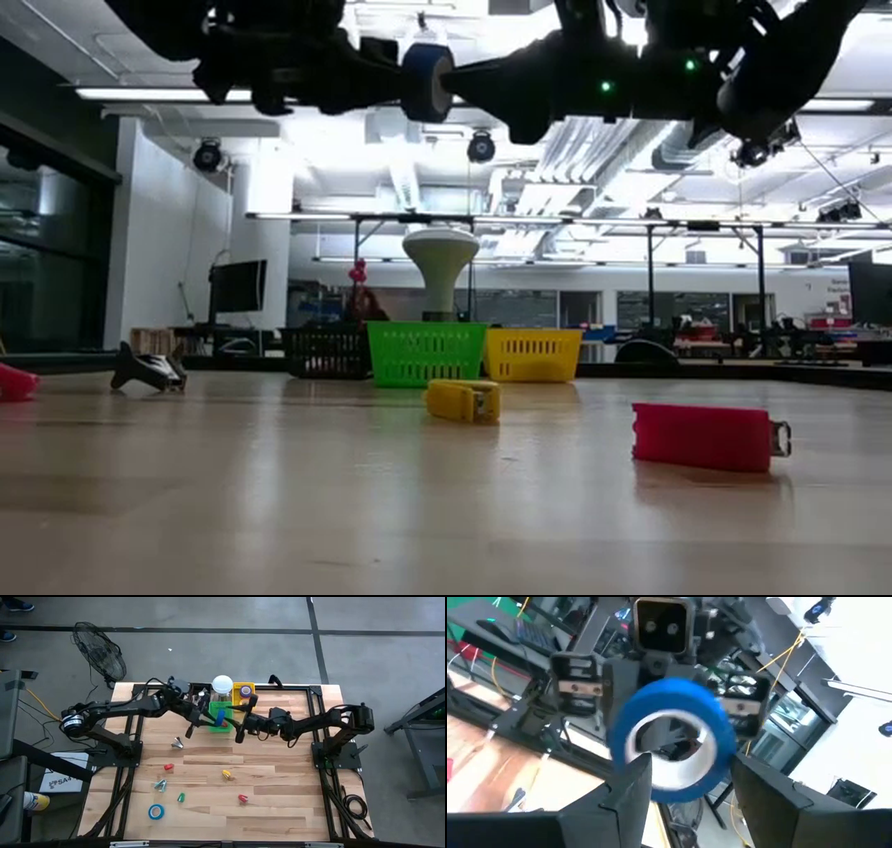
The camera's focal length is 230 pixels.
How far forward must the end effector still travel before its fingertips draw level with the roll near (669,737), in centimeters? about 4.0 centimetres
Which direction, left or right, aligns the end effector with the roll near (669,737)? left
